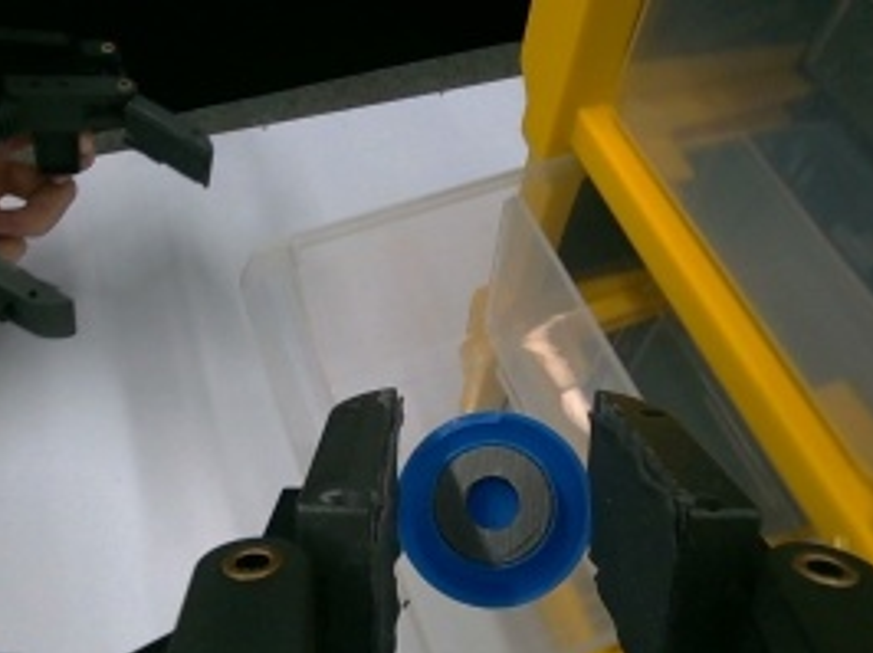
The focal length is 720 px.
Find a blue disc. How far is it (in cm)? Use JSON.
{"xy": [484, 582], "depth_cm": 8.6}
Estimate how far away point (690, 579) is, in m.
0.070
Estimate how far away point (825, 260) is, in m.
0.138
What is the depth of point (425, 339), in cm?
24.8
